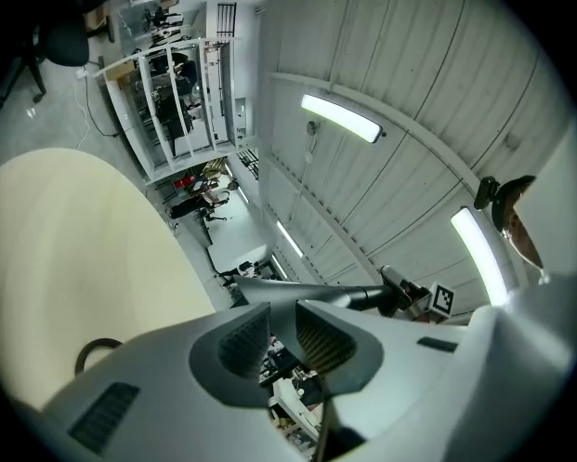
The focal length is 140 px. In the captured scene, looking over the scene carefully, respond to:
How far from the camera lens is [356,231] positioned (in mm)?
2329

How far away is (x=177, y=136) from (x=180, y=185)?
109.0 centimetres

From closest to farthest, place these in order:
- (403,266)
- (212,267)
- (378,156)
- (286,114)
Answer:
(378,156) < (403,266) < (286,114) < (212,267)

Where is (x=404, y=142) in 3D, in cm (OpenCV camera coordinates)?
(125.5, -95.4, 112.9)

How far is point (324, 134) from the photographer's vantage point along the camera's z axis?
195.2cm

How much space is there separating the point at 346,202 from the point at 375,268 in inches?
50.62

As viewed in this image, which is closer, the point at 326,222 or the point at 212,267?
the point at 326,222

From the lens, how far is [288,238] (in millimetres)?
3795

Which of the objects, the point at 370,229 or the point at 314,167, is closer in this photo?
the point at 370,229

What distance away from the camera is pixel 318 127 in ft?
6.08

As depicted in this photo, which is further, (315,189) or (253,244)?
(253,244)

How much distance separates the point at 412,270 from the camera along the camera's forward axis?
1.64 m

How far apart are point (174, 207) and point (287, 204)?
288.6cm

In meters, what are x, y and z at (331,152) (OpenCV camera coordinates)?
(0.683, -1.244, 2.042)

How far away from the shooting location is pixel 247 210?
17.893 feet

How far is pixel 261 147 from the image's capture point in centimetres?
325.6

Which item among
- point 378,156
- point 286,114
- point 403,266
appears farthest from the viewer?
point 286,114

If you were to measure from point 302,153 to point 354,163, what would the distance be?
1160 mm

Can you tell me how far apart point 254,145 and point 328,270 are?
3679 mm

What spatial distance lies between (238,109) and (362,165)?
760.6 centimetres

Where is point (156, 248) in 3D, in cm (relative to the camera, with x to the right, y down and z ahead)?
(-56.4, 7.5, 46.8)

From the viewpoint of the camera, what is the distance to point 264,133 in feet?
9.79

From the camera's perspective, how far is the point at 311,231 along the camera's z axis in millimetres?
3545
